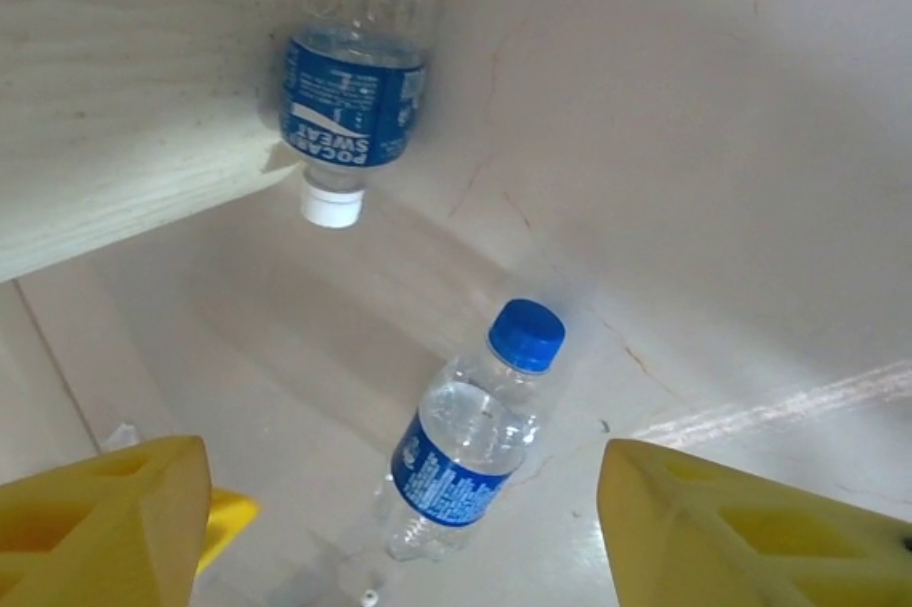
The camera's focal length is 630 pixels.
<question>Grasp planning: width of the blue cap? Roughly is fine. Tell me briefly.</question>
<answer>Looks like 3 centimeters.</answer>
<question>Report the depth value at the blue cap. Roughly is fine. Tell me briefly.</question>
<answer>26 centimeters, roughly.</answer>
